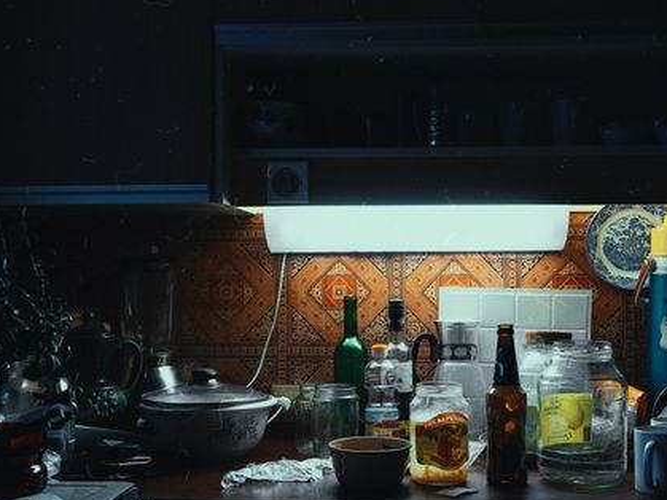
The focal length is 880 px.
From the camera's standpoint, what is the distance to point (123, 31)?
1920mm

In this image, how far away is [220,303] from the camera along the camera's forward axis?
224 cm

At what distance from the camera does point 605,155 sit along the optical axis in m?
1.89

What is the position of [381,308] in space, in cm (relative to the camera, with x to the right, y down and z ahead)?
(12, 14, 219)

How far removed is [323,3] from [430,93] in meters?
0.32

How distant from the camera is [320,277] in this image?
87.2 inches

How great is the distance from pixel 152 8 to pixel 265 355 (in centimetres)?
87

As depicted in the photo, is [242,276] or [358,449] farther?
[242,276]

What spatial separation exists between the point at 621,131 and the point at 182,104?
0.95 meters

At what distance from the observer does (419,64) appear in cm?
204

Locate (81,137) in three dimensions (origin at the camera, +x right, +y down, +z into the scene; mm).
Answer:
(-544, -243, 1919)

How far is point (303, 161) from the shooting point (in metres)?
1.94

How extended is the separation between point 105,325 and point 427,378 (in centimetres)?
77

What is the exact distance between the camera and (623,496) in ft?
5.15

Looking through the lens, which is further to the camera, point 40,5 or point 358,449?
point 40,5

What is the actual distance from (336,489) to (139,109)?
91cm

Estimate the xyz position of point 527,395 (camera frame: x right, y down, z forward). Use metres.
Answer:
(0.42, 0.31, 1.88)

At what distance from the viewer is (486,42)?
1878mm

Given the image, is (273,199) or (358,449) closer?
(358,449)

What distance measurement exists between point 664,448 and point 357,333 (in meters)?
0.79

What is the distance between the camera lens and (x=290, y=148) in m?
1.95
